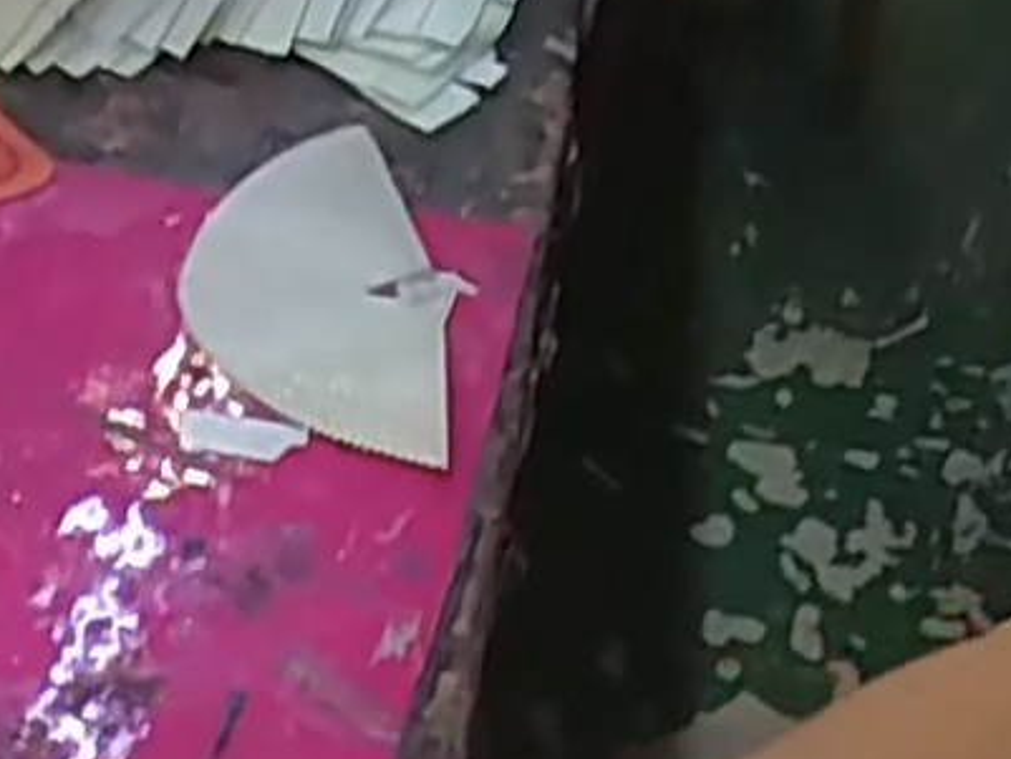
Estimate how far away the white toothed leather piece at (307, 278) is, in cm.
51.9
